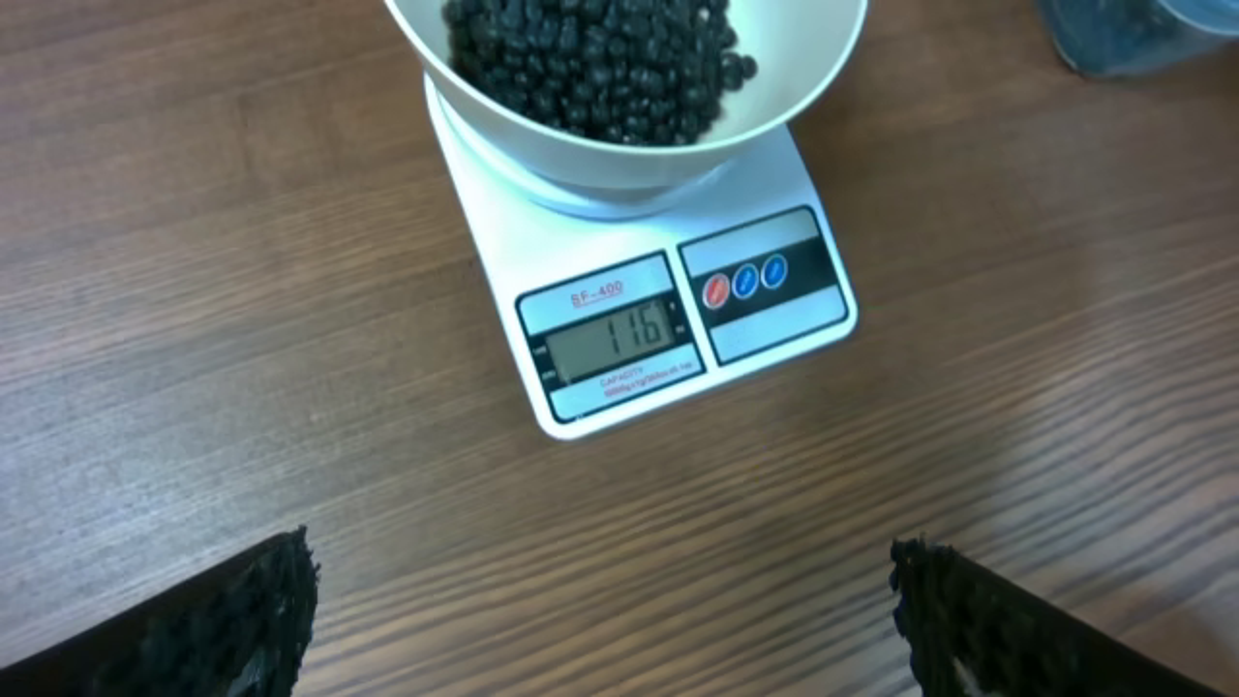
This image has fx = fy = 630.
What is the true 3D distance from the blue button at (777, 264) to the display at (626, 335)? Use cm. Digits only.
7.6
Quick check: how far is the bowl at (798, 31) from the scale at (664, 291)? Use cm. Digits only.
11.4
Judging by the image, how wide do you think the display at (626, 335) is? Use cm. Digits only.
2.2
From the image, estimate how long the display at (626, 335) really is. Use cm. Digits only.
5.1
